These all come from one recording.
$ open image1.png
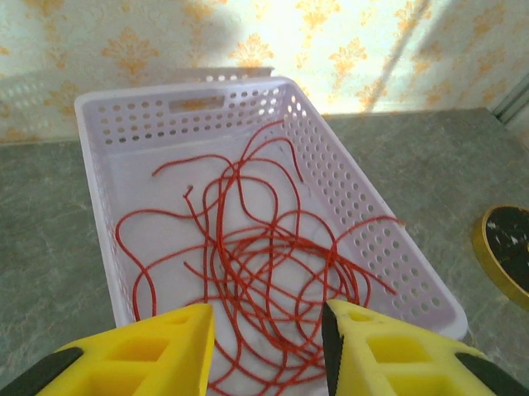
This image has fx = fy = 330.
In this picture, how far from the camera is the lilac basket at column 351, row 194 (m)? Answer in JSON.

{"answer_m": 0.351}

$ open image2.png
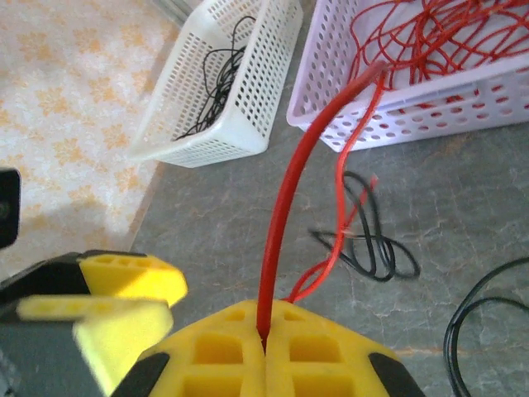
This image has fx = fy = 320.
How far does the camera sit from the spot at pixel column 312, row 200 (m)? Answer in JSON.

{"answer_m": 0.364}

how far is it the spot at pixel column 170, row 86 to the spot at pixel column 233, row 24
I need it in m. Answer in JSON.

{"answer_m": 0.174}

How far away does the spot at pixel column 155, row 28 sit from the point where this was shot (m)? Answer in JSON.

{"answer_m": 0.724}

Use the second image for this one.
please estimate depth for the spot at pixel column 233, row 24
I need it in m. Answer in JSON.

{"answer_m": 0.617}

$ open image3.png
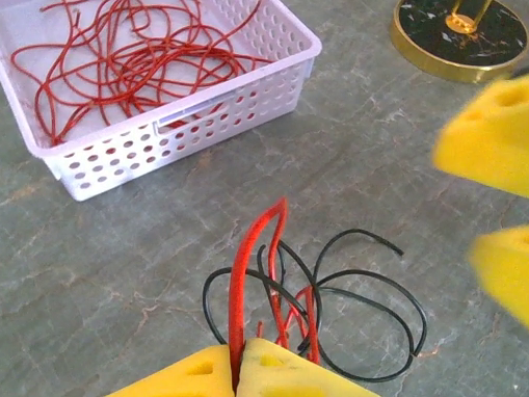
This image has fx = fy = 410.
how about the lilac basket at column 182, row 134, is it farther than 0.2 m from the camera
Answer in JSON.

{"answer": true}

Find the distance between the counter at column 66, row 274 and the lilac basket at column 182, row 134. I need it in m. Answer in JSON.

{"answer_m": 0.150}

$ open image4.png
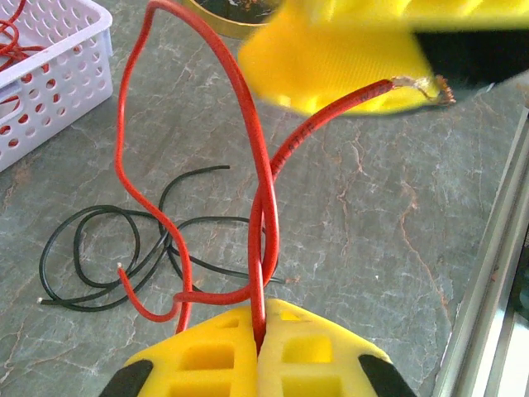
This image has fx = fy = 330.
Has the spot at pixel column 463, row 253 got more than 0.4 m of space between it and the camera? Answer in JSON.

{"answer": false}

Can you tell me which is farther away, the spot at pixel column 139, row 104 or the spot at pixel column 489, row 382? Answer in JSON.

{"answer": "spot at pixel column 139, row 104"}

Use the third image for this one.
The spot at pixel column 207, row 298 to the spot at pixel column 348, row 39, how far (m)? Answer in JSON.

{"answer_m": 0.357}

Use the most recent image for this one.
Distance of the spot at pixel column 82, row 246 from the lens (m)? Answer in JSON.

{"answer_m": 0.242}

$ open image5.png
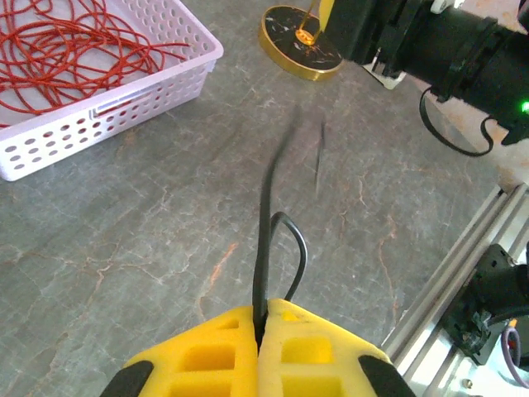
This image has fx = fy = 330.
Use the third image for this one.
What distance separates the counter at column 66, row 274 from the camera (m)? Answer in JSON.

{"answer_m": 0.315}

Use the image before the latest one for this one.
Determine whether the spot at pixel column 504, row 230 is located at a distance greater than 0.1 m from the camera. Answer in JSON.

{"answer": true}

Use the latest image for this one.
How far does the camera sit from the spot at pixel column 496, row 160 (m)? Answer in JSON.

{"answer_m": 0.653}

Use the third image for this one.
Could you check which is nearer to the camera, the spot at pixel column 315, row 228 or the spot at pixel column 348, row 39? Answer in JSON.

{"answer": "spot at pixel column 315, row 228"}

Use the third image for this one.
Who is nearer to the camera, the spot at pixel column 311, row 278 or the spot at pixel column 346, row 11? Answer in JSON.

{"answer": "spot at pixel column 311, row 278"}

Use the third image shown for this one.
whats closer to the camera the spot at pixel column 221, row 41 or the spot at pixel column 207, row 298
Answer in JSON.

{"answer": "spot at pixel column 207, row 298"}

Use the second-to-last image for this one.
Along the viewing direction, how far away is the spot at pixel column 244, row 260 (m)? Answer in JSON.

{"answer_m": 0.264}

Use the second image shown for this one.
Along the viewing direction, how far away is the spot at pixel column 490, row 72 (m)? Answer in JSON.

{"answer_m": 0.199}

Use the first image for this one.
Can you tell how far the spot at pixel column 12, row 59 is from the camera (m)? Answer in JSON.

{"answer_m": 0.325}

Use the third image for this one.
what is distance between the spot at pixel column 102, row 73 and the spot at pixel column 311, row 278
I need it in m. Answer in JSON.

{"answer_m": 0.305}

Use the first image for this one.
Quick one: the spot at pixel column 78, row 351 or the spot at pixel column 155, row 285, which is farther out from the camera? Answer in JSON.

{"answer": "spot at pixel column 155, row 285"}

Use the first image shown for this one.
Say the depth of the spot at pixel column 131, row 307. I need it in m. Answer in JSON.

{"answer_m": 0.273}

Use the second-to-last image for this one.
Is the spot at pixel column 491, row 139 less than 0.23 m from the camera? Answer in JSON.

{"answer": false}

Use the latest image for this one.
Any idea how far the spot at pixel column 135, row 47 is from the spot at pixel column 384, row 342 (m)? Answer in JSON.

{"answer_m": 0.466}

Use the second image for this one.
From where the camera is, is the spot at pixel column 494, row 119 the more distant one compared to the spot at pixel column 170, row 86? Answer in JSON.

{"answer": false}

